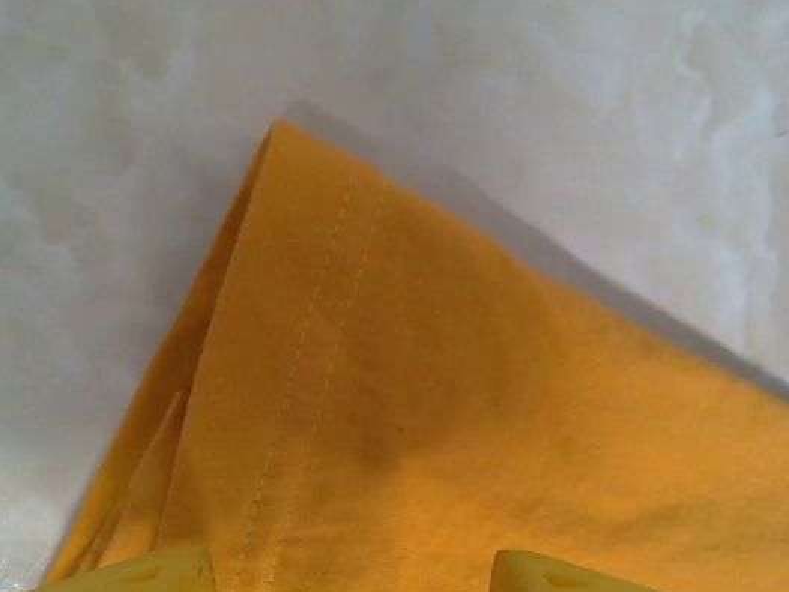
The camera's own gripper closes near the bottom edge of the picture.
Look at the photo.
distance left right from fingers to the t-shirt located at <480, 416>?
[A] 2.5cm left
[B] 2.5cm right
B
Is the t-shirt located at <480, 416> beyond where the jaws end up after a 2cm advance along their pointing direction?
[A] No
[B] Yes
B
How far above or below the gripper's pointing line does the t-shirt located at <480, 416> sit in the in-hand camera?
1.1cm up
